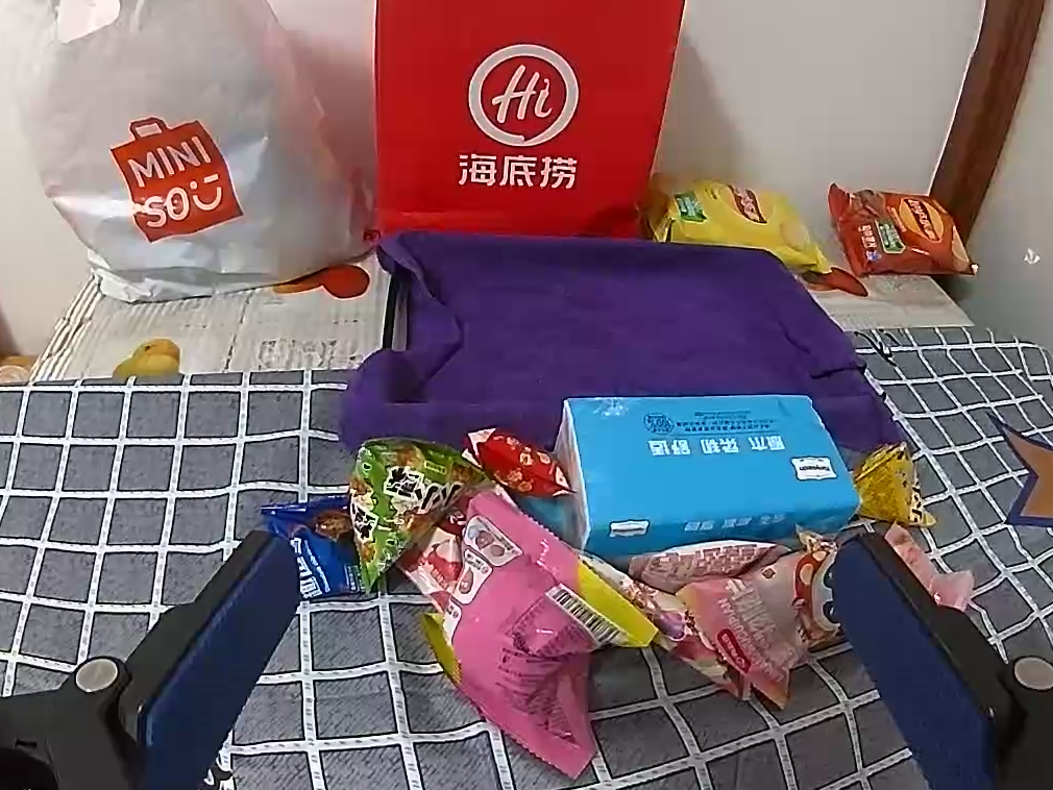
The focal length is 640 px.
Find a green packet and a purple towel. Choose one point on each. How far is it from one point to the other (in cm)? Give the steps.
Green packet: at (401, 488), depth ~ 29.8 cm
Purple towel: at (517, 323), depth ~ 49.1 cm
Difference in the image plane ~ 9.8 cm
Depth difference = 49.1 - 29.8 = 19.3 cm
Distance = sqrt(difference in the image plane**2 + depth difference**2) = sqrt(9.8**2 + 19.3**2) = 21.6 cm
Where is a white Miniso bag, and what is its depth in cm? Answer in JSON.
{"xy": [170, 117], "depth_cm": 36.3}
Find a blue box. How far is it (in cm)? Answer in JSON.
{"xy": [662, 474], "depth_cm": 31.9}
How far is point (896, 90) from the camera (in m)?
0.657
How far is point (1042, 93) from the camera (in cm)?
57.6
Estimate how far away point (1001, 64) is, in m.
0.603
